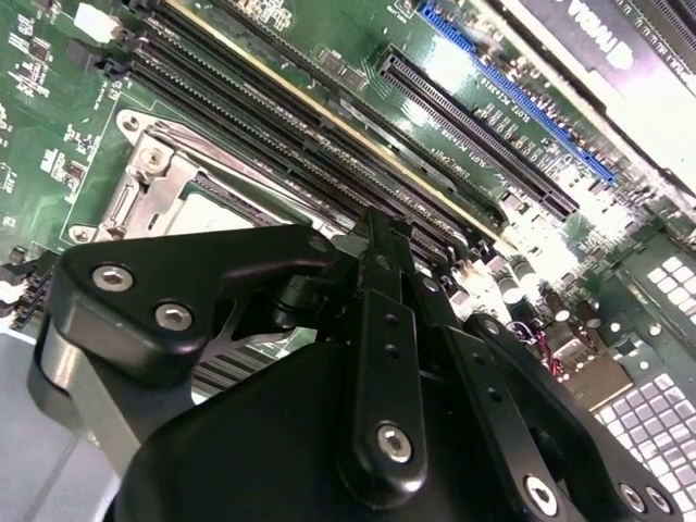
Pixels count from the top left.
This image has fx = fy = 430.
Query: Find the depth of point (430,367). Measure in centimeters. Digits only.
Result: 9.8
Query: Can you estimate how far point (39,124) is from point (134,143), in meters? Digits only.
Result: 0.033
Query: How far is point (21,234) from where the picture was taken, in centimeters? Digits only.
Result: 17.3
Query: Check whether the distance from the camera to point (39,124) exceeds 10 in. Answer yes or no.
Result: no
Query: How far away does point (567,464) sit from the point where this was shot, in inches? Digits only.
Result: 3.5
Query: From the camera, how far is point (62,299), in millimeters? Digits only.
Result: 67
